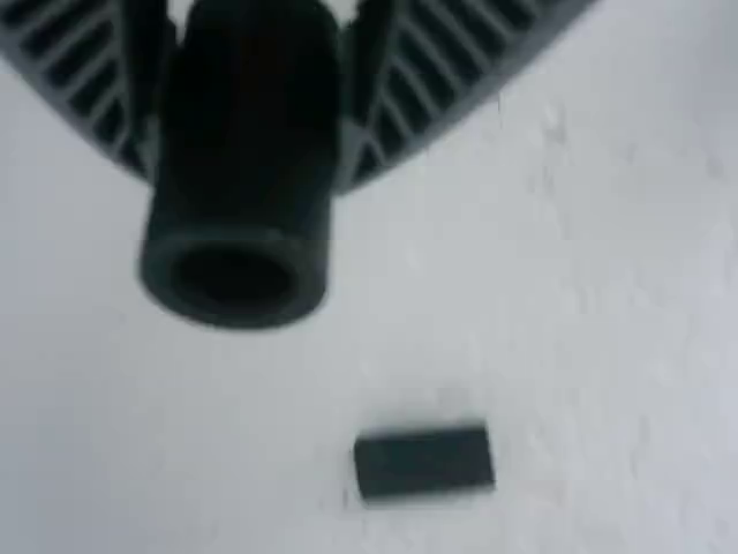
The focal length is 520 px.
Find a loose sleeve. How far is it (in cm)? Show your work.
Position in the image: (424, 465)
Opposite edges: (354, 470), (490, 454)
Size in the image = sqrt((490 - 354)^2 + (470 - 454)^2) = 137 px
Actual size: about 6.8 cm
Depth = focal length * actual size / size in the image = 520 * 6.8 / 137 = 25.8 cm
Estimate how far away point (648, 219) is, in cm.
28.7
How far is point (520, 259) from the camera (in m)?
0.282
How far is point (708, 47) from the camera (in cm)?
30.7
